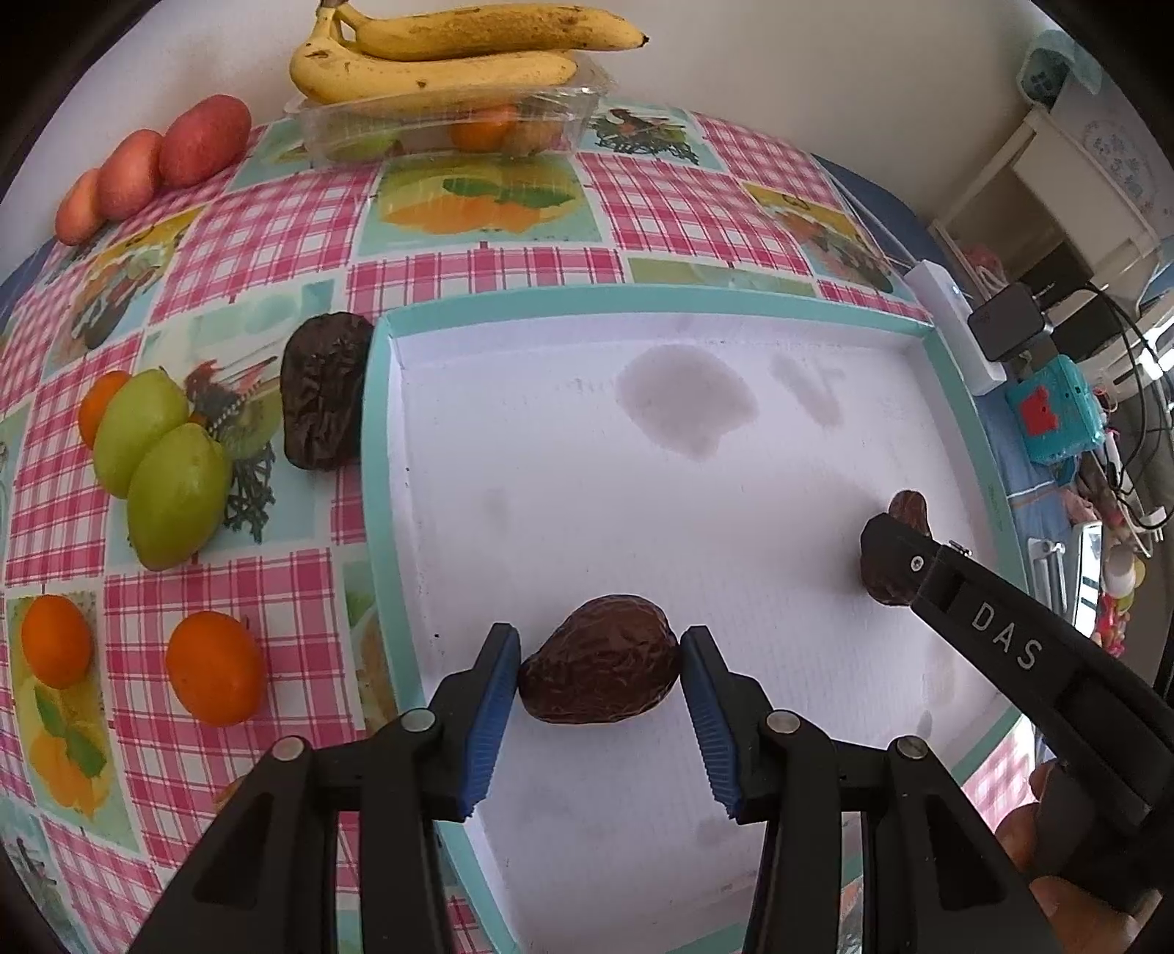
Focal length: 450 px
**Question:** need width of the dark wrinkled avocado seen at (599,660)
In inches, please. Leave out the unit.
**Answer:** 1.7

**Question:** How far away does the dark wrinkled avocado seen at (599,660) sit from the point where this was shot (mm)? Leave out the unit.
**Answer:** 107

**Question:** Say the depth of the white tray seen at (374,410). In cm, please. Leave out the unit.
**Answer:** 11.5

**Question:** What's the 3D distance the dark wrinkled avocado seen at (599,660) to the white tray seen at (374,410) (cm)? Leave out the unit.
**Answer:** 9.2

